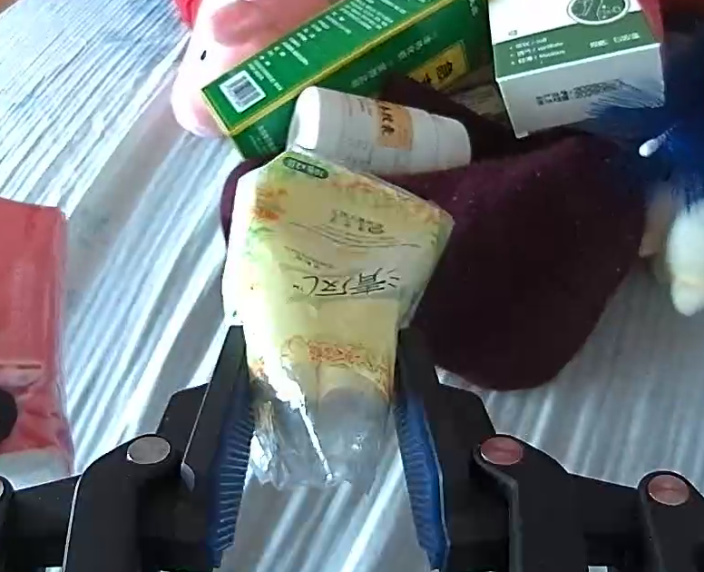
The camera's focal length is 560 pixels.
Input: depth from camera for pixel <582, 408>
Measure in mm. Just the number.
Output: 230
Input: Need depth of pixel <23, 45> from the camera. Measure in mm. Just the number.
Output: 449
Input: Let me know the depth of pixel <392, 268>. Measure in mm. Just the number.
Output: 123
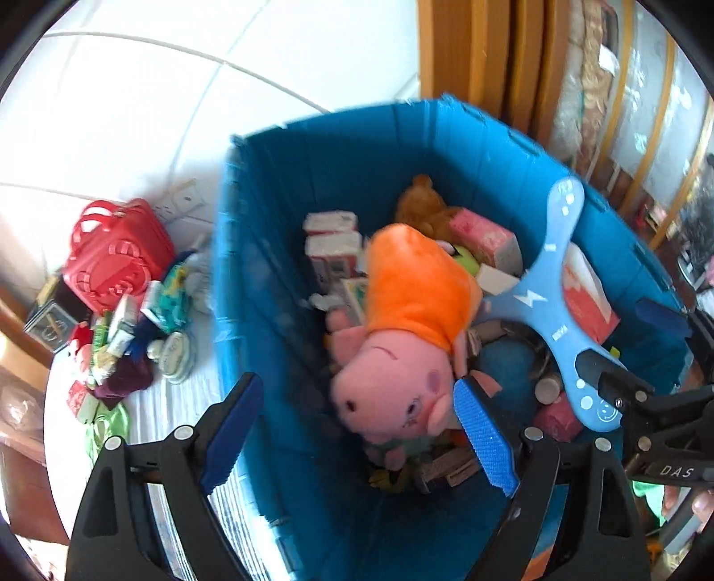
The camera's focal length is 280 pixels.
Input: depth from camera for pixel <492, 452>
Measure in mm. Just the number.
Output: 74
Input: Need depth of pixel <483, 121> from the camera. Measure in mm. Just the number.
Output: 329
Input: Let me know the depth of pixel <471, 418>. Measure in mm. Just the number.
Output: 95
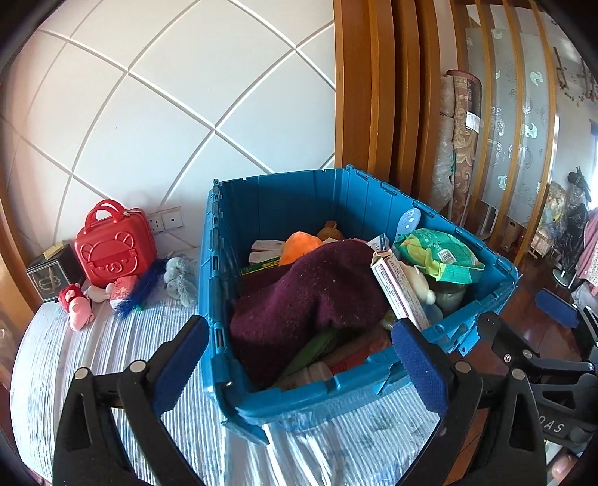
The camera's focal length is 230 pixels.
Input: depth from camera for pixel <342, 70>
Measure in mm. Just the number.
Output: 591
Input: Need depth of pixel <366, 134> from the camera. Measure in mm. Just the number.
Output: 748
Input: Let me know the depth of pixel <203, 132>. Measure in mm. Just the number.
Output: 659
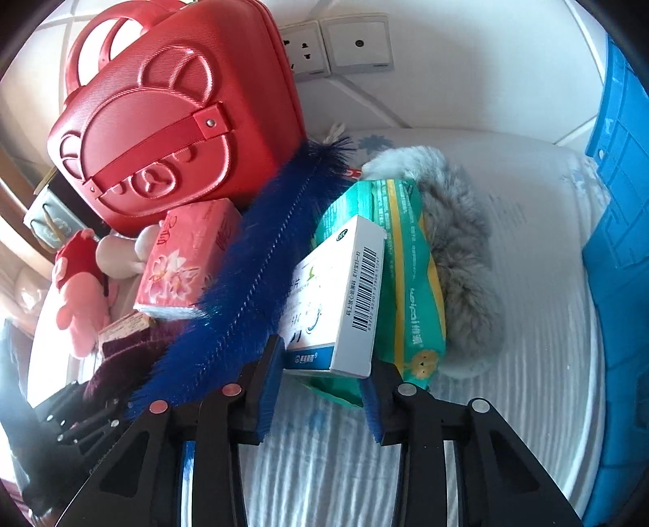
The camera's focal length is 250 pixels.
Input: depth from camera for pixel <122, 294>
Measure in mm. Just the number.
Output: 257
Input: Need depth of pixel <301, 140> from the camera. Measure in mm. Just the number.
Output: 220
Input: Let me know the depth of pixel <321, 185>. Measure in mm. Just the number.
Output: 201
